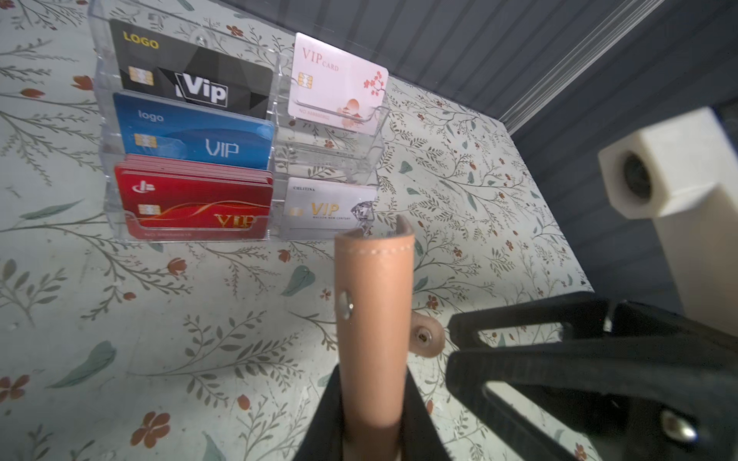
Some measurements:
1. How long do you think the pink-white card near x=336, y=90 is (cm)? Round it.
Around 8 cm.
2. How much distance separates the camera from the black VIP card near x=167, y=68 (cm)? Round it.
Around 16 cm.
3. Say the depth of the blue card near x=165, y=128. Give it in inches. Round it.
Around 7 in.
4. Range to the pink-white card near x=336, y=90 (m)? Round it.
Around 0.22 m.
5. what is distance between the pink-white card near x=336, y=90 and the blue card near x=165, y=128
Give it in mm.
Around 129 mm.
